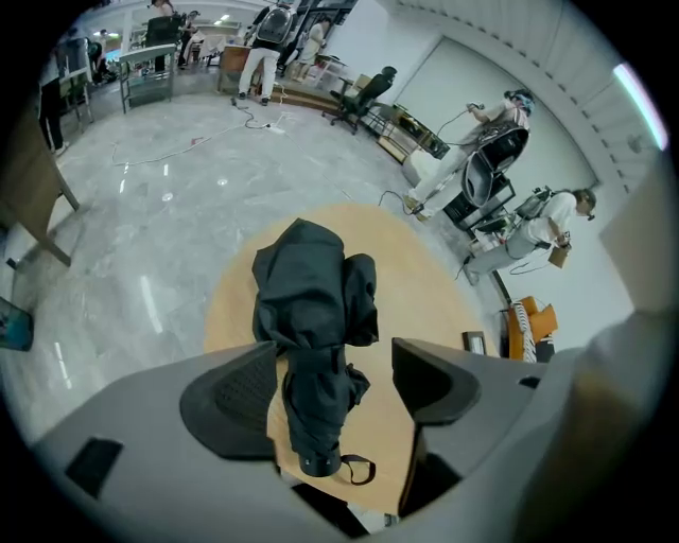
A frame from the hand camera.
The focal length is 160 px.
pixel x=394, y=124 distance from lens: 82.1 in.
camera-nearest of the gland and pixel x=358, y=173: Gland not visible.
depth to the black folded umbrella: 3.9 in.
